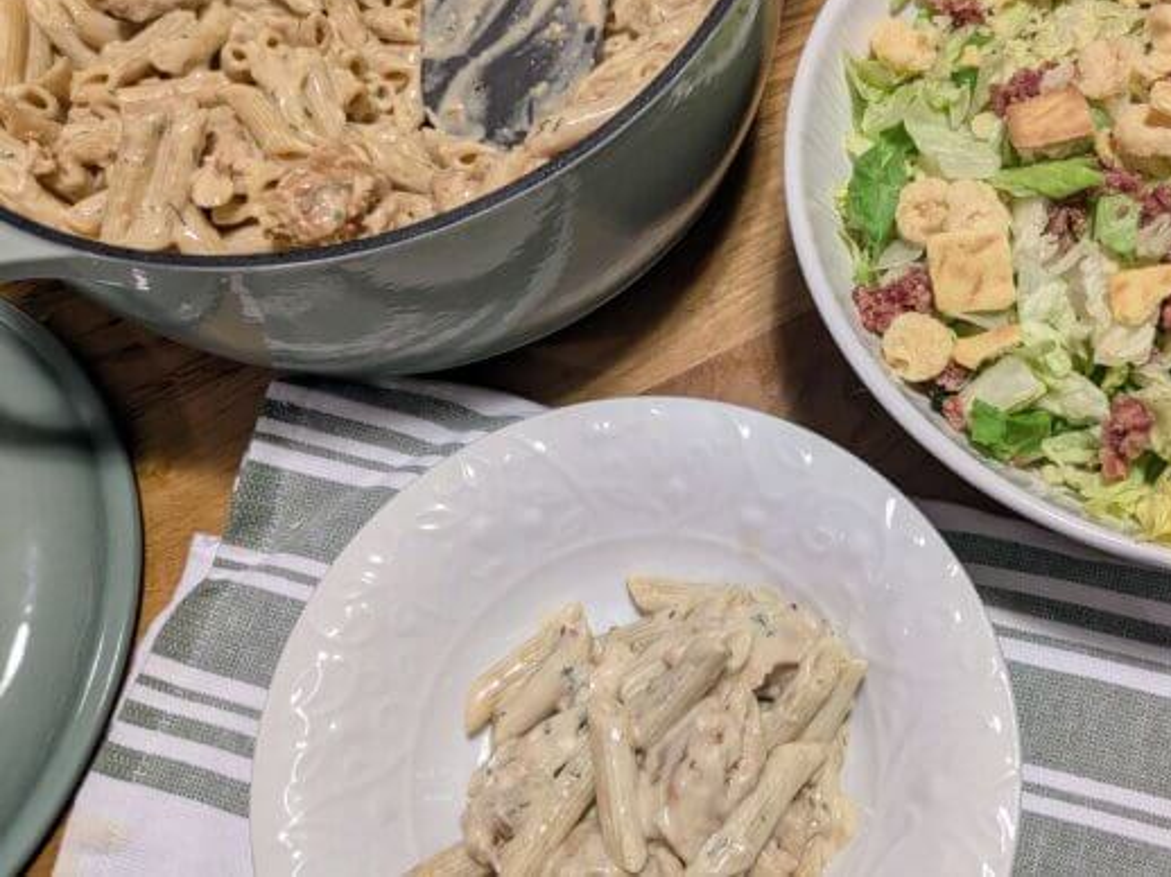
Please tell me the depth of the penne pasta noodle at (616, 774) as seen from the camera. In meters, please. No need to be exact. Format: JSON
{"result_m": 0.52}

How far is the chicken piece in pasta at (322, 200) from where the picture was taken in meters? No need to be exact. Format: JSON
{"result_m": 0.53}

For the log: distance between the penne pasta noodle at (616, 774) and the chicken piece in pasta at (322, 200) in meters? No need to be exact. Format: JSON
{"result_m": 0.18}

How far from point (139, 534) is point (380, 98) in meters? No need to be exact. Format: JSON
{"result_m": 0.15}

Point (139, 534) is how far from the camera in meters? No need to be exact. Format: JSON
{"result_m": 0.60}

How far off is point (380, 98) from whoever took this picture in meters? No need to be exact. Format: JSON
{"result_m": 0.59}

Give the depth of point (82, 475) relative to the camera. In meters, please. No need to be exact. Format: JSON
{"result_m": 0.60}

